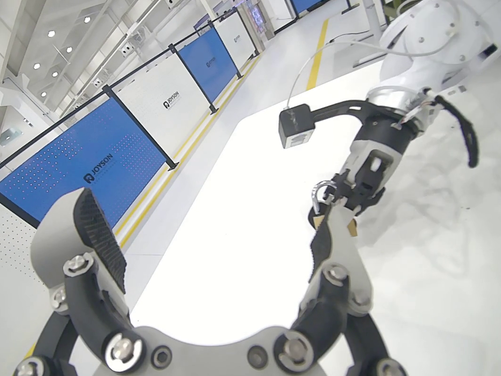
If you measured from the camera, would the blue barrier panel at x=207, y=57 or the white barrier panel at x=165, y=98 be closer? Looks like the white barrier panel.
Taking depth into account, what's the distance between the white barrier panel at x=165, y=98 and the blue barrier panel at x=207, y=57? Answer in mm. Approximately 1386 mm.
